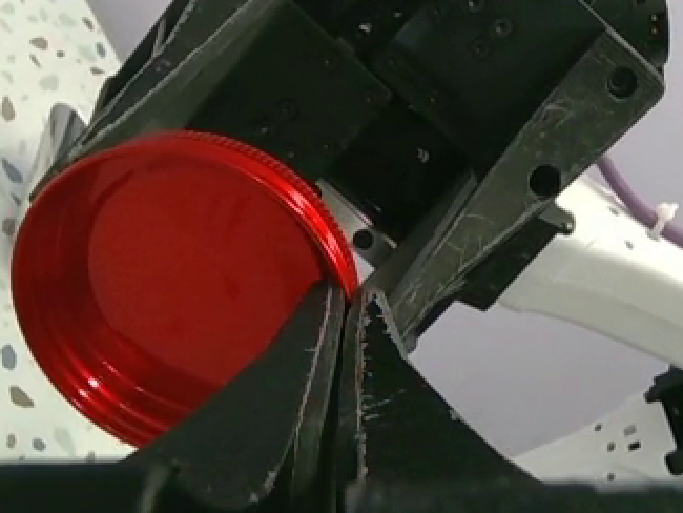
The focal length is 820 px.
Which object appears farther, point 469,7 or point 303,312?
point 469,7

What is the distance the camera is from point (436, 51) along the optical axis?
21.1cm

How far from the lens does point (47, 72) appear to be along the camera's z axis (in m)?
0.668

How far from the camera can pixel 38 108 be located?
64.1cm

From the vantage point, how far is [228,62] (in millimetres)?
187

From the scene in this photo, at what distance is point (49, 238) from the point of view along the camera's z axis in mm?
156

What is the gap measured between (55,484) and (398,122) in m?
0.198

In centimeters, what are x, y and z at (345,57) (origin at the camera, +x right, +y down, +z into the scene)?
(0.1, -5.3, 21.3)

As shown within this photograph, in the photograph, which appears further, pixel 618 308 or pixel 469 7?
pixel 618 308

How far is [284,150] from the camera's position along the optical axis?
22.4 centimetres

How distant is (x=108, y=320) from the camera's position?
0.547ft

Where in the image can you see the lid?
(181,284)

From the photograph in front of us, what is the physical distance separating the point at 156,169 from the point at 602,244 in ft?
0.826

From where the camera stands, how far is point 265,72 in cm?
21.6

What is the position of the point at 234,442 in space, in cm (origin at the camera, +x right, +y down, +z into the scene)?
(-1.0, 1.8, 8.2)

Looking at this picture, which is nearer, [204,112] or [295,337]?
[295,337]

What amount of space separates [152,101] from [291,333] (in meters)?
0.073

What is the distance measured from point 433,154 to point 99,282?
0.336ft
